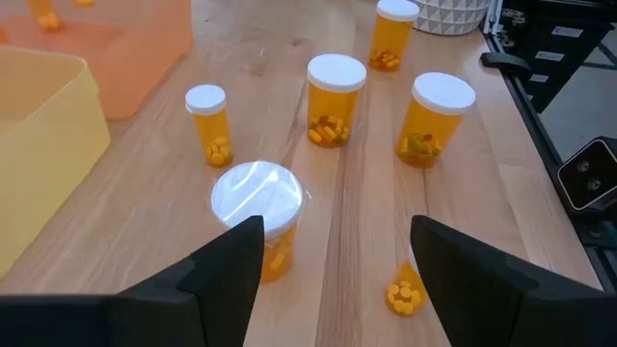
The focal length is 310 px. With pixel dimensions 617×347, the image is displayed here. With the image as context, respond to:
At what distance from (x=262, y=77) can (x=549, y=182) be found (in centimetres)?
28.9

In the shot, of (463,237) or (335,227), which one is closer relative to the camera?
(463,237)

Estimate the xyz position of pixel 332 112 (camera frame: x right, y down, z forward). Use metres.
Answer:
(0.016, -0.050, 0.245)

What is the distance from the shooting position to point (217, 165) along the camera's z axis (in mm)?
248

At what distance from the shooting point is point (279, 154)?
0.863 ft

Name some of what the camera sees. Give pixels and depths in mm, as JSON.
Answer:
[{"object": "large-capped bottle", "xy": [256, 197], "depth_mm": 152}]

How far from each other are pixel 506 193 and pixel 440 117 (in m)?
0.092

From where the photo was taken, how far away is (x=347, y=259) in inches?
8.03

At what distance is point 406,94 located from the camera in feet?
1.092

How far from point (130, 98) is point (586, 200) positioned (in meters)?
0.378

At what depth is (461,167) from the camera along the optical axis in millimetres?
268

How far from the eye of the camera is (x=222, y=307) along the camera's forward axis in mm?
70

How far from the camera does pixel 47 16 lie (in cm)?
36.2

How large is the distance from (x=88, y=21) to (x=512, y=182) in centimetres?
50.4

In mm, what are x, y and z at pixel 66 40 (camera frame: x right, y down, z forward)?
(-284, -157, 358)

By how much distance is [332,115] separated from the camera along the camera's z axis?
0.248m

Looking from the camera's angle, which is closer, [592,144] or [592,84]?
[592,144]

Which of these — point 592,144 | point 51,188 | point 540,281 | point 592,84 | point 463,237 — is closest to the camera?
point 540,281
